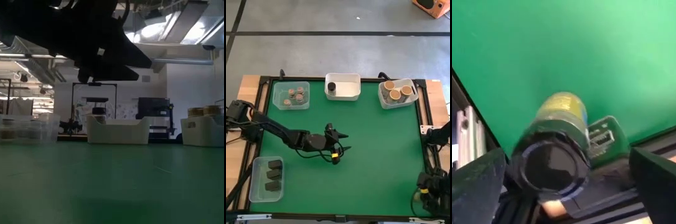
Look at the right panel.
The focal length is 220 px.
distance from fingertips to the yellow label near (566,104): 2.6 inches
